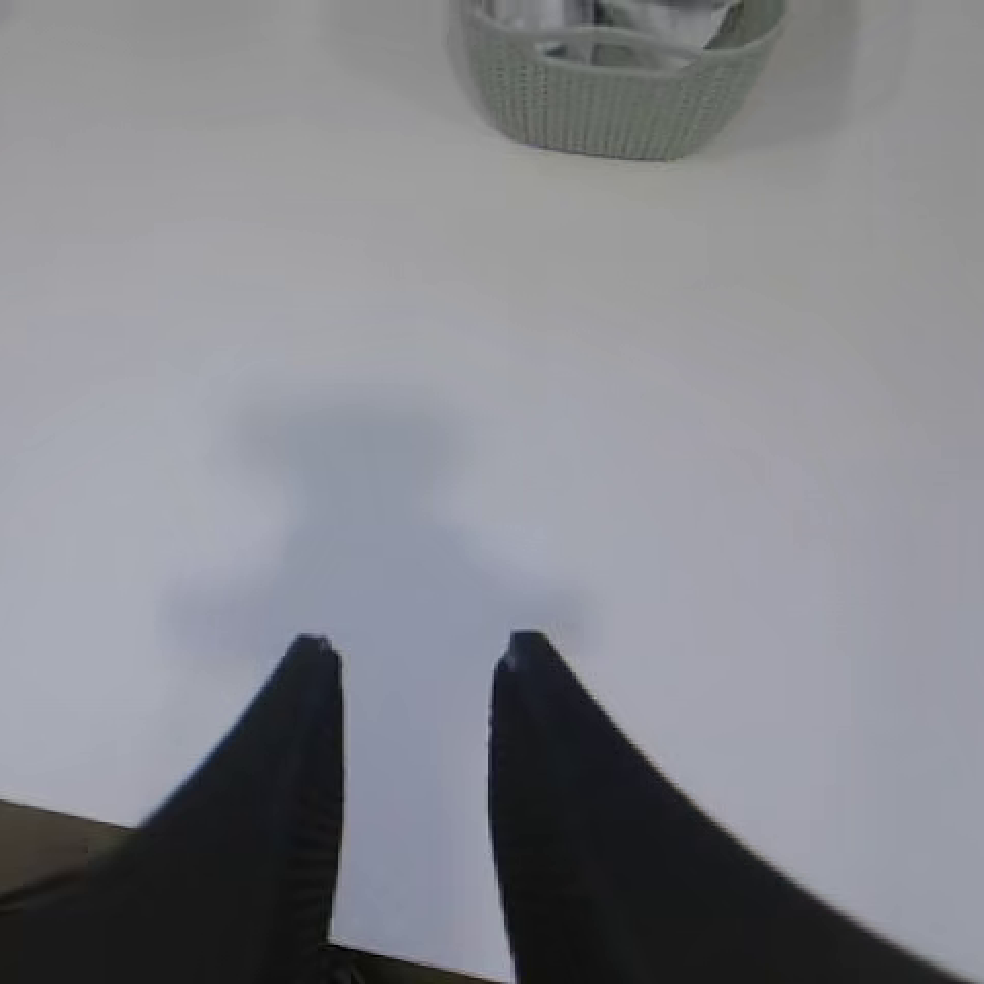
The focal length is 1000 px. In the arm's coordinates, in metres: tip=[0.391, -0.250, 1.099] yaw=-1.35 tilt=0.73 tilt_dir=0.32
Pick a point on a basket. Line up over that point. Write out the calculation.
Basket: pixel (595, 101)
Spot straight below the gripper: (464, 734)
Gap right in the picture ≈ 0.068 m
Gap up in the picture ≈ 0.282 m
Picture right, in the arm's axes = (cos(yaw), sin(yaw)) = (cos(-1.35), sin(-1.35)) = (0.219, -0.976)
Picture up, in the arm's axes = (-sin(yaw), cos(yaw)) = (0.976, 0.219)
Move = gap right × picture right + gap up × picture up = 0.068 × (0.219, -0.976) + 0.282 × (0.976, 0.219) = (0.290, -0.005) m
Target = tip + move = (0.391, -0.250) + (0.290, -0.005) = (0.681, -0.255) m
Length of the move = √(0.290² + (-0.005)²) = 0.290 m
Lined up to begin with (within 0.02 m)? 0.290 ≥ 0.02, so no
